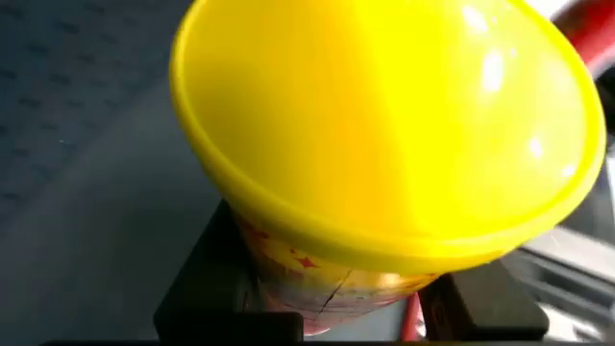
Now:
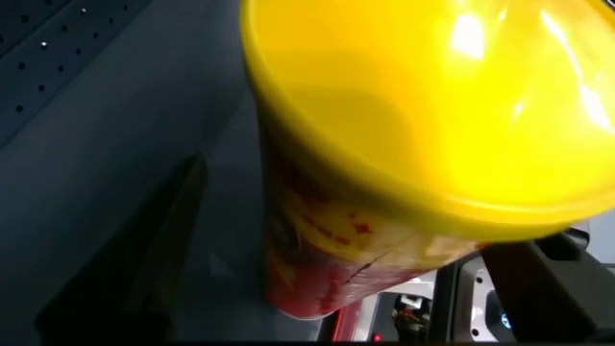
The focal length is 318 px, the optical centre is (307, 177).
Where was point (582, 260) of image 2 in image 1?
on the gripper
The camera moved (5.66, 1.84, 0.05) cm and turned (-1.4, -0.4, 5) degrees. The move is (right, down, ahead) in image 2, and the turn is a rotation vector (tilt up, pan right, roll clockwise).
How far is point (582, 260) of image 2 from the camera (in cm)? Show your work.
In image 1: it moves with the camera, so can't triangulate
Depth by eye: about 7.8 cm
